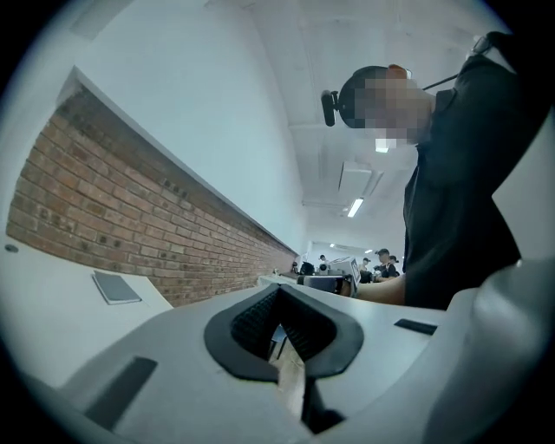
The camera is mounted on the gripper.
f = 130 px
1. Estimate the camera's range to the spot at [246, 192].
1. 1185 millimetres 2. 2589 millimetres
1. 1185 millimetres
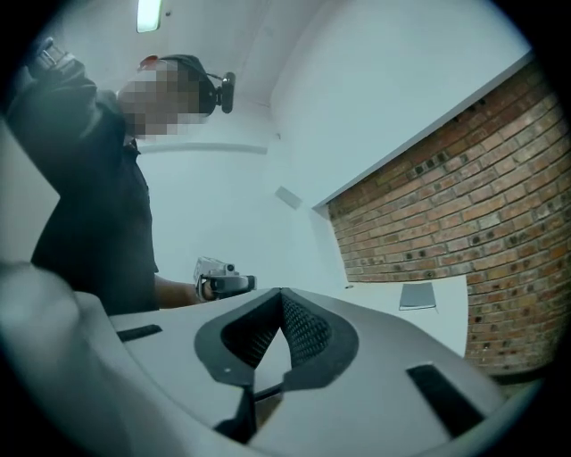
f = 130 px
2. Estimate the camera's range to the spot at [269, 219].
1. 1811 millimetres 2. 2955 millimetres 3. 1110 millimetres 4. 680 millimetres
3. 1110 millimetres
